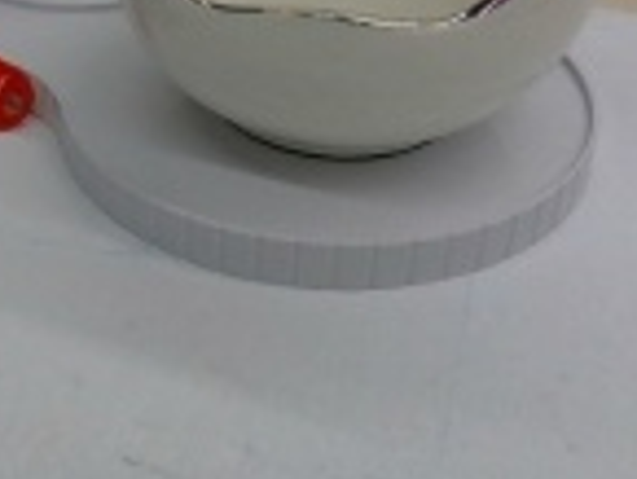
Guess how far the surface at (441, 120) is from the lens. Tell me briefly.
Somewhere near 25.2 centimeters.
How much deeper does the surface at (612, 98) sit in the image than the surface at (221, 441)? Tell me briefly.
By about 13.0 centimeters.
Identify whichever of the surface at (37, 32) and the surface at (349, 164) lies farther from the camera. Tell me briefly.
The surface at (37, 32) is deeper.
what is distance of the surface at (551, 103) to the camera
Tell me briefly.
Roughly 31.2 centimeters from the viewpoint.
What distance is the surface at (630, 393) from the camera at? Tell me briefly.
The surface at (630, 393) sits about 23.6 centimeters away.
